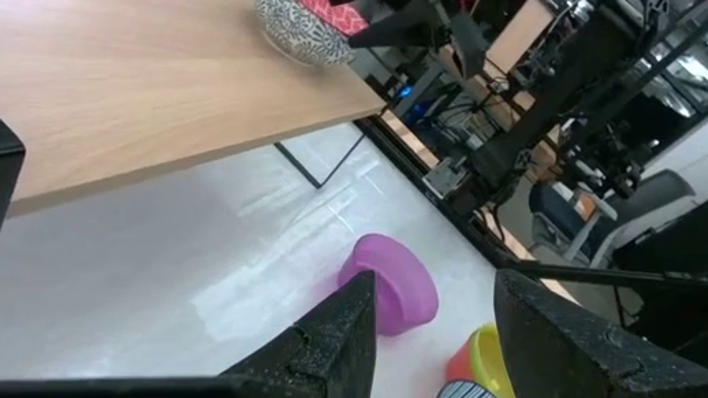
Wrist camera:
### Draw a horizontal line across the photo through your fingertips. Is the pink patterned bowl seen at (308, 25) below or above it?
In the photo, the pink patterned bowl seen at (308, 25) is above the fingertips.

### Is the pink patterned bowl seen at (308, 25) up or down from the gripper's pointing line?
Shift up.

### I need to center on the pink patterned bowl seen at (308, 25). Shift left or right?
Going by the photo, left.

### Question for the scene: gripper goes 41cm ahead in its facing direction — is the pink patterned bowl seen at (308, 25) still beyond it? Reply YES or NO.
NO

